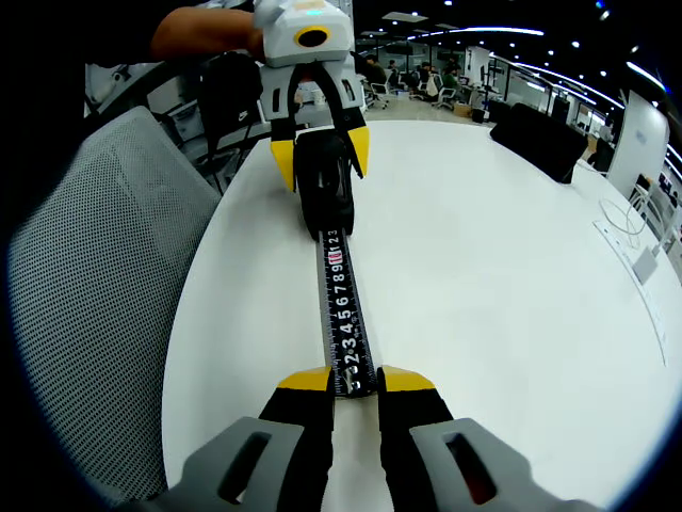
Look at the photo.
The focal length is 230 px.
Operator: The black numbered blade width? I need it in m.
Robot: 0.025
